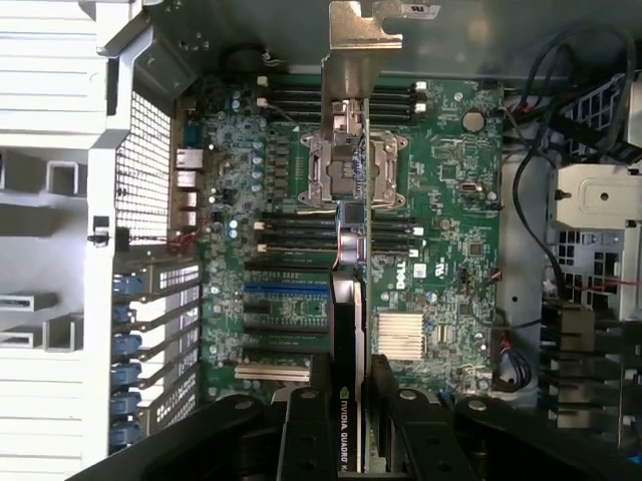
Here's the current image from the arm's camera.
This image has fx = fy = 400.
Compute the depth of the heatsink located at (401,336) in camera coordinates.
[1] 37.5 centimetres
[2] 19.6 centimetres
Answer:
1
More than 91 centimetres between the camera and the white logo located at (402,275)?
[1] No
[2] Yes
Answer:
1
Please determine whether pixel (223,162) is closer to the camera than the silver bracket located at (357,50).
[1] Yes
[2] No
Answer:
2
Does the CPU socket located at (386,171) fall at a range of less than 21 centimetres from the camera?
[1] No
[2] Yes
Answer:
1
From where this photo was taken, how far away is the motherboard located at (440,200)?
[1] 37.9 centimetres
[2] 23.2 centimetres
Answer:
1
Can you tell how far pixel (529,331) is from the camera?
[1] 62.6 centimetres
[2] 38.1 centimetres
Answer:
2
